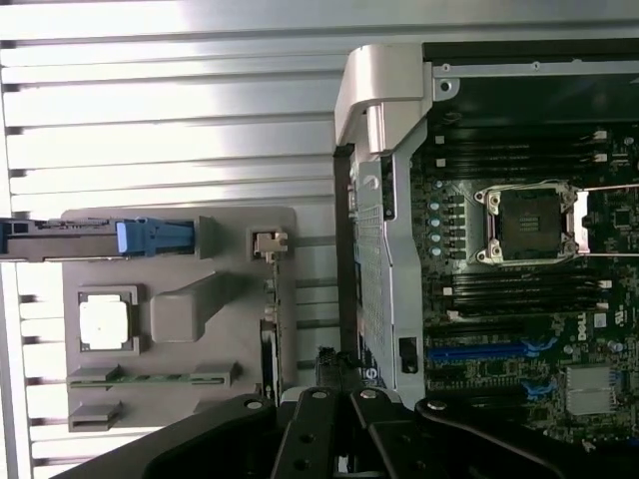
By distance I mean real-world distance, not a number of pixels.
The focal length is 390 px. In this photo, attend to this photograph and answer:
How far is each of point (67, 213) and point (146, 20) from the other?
7.76 inches

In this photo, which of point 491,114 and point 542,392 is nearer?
point 491,114

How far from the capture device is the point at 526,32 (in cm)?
37.2

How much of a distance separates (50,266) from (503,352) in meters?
0.44

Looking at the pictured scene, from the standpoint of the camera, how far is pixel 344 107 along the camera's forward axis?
9.81 inches

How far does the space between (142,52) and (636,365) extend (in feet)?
1.83

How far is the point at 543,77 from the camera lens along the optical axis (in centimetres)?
21.6

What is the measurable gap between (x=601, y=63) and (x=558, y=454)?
8.76 inches

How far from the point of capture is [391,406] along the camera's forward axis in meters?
0.10

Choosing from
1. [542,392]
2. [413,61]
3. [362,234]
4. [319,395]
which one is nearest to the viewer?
[319,395]

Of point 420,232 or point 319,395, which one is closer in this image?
point 319,395

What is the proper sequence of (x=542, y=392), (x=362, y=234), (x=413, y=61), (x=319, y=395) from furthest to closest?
(x=542, y=392)
(x=362, y=234)
(x=413, y=61)
(x=319, y=395)

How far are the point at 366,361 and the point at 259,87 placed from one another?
27.8 centimetres

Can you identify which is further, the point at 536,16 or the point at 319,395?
the point at 536,16

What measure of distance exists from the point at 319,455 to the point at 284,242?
0.19 metres

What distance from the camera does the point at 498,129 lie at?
359 millimetres

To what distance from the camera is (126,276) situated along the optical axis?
368 millimetres

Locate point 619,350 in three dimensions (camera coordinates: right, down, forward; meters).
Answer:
(0.282, 0.100, 0.364)

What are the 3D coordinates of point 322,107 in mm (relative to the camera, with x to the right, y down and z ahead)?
(4, -130, 374)

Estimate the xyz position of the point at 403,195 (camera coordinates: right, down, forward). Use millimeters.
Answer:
(49, -28, 225)

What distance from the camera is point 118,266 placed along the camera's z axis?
0.37 metres

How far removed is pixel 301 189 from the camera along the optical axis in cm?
37.7

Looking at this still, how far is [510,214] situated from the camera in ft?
1.19
